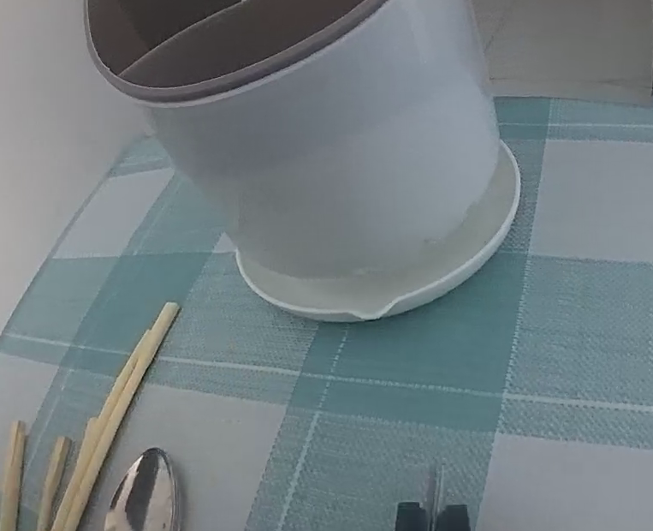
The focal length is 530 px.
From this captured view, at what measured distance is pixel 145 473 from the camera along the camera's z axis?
0.171m

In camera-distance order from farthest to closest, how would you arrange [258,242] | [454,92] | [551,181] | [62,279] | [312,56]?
1. [62,279]
2. [551,181]
3. [258,242]
4. [454,92]
5. [312,56]

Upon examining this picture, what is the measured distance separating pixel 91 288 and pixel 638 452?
0.270 meters

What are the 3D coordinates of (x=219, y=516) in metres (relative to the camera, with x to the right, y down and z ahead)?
(-0.038, 0.079, 0.155)

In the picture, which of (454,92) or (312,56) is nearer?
(312,56)

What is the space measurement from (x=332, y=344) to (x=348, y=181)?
0.068 m

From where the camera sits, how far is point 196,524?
0.512 feet

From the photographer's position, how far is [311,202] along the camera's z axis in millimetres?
142

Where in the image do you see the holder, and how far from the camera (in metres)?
(317, 133), 0.126 metres

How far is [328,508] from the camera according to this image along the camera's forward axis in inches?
5.63

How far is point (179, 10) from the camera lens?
154mm

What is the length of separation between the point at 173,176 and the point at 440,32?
22.8 centimetres

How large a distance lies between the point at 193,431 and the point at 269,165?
103 mm

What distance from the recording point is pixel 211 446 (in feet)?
0.573

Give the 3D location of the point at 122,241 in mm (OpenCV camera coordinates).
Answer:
(-119, -19, 290)

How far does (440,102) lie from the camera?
0.134 metres

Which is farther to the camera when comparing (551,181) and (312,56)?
(551,181)

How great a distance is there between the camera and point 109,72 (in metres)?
0.130
